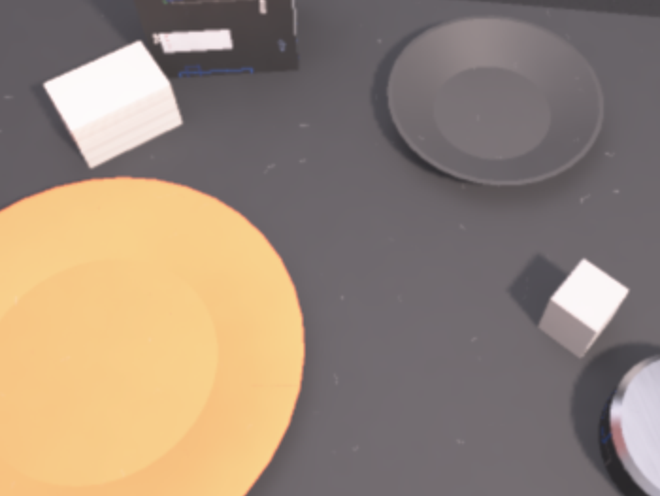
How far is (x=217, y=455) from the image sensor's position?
0.440 m

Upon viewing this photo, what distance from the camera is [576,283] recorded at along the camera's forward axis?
0.445 m

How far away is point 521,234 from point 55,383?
0.285 meters

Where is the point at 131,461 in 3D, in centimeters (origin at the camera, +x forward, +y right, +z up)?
(44.8, -10.4, -11.2)

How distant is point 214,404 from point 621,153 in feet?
1.000

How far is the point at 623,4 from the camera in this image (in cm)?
151.8

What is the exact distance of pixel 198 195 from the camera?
0.510m

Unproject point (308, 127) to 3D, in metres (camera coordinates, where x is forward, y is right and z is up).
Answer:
(0.553, -0.015, 0.081)

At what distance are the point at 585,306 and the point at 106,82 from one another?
1.058 feet

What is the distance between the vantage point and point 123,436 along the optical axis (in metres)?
0.455

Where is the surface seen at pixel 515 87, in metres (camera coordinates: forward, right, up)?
(0.558, 0.129, 0.111)

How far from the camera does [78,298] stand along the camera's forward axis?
0.495m

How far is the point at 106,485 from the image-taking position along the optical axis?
0.442m

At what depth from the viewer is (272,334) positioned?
0.468m

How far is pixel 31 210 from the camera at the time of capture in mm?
511
